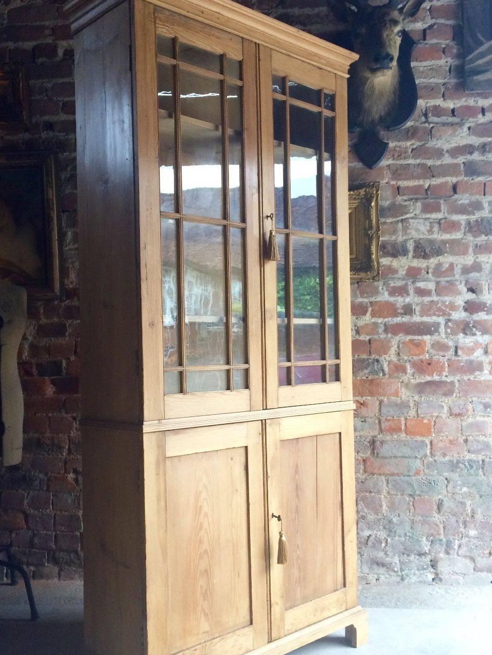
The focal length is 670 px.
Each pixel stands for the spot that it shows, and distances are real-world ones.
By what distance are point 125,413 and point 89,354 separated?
0.89 feet

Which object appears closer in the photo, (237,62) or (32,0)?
(237,62)

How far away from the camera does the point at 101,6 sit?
212cm

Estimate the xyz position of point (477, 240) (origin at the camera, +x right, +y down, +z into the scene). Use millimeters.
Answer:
(1096, -410, 3248)

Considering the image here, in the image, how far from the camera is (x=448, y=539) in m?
3.19

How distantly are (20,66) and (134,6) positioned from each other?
4.57ft

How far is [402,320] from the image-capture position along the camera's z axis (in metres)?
3.25

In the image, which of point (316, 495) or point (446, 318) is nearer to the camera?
point (316, 495)

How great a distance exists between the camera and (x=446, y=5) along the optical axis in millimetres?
3271

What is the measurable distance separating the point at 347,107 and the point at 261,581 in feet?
6.32

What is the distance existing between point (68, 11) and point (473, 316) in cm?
218

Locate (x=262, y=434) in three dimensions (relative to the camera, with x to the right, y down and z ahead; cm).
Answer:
(6, 37, 232)

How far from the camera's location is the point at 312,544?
8.16 ft

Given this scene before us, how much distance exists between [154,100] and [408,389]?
6.18ft

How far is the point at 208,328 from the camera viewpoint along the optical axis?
220 cm

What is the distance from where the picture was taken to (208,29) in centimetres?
221

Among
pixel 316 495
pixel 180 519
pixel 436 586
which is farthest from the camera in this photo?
pixel 436 586

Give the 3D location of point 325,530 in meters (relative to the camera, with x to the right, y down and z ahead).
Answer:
(0.30, 0.77, 2.54)

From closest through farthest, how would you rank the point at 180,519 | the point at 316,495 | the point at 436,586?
the point at 180,519, the point at 316,495, the point at 436,586

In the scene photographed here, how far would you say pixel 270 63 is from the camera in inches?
95.0

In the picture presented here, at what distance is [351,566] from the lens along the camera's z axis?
2.61 meters

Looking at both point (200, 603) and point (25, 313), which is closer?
point (200, 603)

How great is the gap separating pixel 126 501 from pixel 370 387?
5.17ft
